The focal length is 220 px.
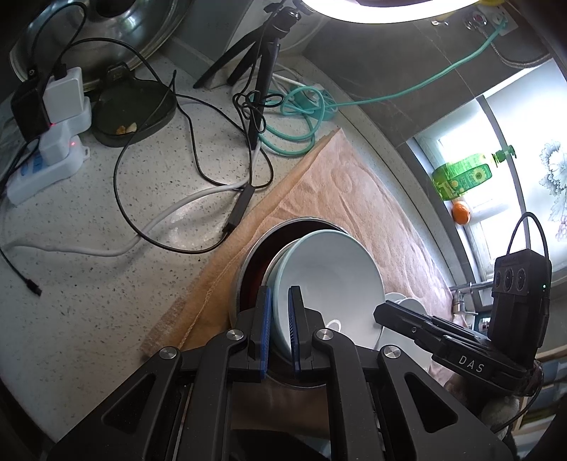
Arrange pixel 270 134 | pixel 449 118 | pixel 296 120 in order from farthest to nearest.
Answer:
1. pixel 449 118
2. pixel 296 120
3. pixel 270 134

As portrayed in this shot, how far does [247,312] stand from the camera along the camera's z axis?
100mm

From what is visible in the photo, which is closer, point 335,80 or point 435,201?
point 335,80

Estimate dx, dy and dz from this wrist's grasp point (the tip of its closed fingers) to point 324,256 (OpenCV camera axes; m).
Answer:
(0.036, -0.018, 0.042)

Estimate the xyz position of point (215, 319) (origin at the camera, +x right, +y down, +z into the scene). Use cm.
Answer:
(-5.9, 7.7, 18.5)

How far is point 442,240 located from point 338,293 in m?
0.599

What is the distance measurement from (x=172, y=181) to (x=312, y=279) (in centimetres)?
19.3

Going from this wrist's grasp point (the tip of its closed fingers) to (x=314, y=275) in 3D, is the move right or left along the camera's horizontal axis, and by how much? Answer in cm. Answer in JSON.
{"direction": "right", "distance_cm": 2.8}

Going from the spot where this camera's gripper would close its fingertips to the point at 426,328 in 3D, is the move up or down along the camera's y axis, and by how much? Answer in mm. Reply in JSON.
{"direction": "down", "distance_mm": 35}

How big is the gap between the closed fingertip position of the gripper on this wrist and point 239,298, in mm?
33

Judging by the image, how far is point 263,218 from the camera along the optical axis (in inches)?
9.28

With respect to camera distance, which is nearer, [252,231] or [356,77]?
[252,231]

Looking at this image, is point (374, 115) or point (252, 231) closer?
point (252, 231)

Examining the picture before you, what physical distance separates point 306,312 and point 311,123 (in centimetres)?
40.5

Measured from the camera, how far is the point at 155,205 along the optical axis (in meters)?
0.215

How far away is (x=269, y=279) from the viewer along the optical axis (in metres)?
0.139

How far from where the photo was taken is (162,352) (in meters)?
0.064

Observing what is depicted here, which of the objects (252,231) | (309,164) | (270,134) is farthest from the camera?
(270,134)

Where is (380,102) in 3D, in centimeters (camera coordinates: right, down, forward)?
(24.9, -32.8, 42.2)

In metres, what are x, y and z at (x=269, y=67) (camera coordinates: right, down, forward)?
(-0.013, -0.205, 0.208)

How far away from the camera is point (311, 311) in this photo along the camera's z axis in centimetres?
9.8

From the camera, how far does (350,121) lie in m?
0.491

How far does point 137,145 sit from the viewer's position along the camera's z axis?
218mm

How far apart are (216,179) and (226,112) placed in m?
0.132

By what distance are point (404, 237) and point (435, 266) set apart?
17.1 centimetres

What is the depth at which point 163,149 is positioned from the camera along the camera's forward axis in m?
0.235

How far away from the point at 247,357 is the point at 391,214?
1.308ft
